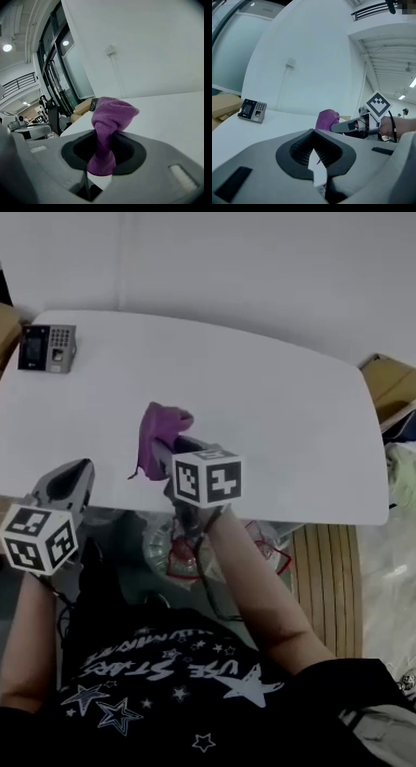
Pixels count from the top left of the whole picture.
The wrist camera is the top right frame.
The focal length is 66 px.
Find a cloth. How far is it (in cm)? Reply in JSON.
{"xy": [327, 118], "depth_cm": 21.6}
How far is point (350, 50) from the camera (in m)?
1.120
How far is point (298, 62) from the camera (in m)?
0.652
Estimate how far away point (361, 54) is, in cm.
139.3
